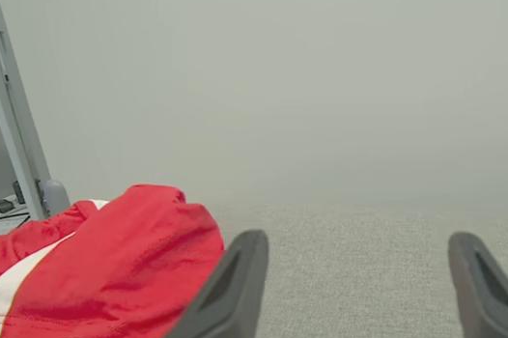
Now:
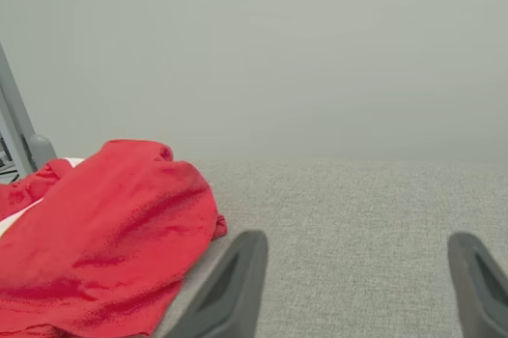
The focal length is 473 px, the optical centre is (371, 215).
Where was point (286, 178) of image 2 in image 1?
[284, 221]
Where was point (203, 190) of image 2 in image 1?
[212, 229]
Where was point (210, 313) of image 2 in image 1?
on the gripper
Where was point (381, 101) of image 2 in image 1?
[374, 154]
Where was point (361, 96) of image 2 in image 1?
[356, 149]
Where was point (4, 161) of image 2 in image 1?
[15, 204]
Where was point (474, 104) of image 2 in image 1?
[459, 158]
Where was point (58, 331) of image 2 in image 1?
out of view
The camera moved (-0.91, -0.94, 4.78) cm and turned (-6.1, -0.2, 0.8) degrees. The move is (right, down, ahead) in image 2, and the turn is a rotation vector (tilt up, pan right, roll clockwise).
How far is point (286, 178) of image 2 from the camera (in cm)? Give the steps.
Match in image 1: (284, 221)
Lens distortion: small
With the camera's turn undone = (284, 221) rotated by (6.1, 0.2, -0.8) degrees = (285, 172)
Shift in y = 172 - 178 = -6 px, too small to triangulate
Depth: about 40.1 cm
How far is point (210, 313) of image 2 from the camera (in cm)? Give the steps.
Match in image 1: it moves with the camera, so can't triangulate
Depth: about 8.1 cm
